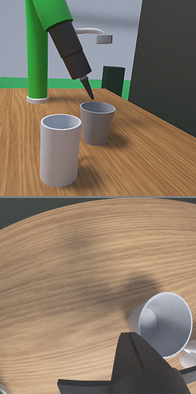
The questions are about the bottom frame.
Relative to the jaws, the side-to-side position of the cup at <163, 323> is 9.0cm right.
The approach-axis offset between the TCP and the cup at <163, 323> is 6.7cm.
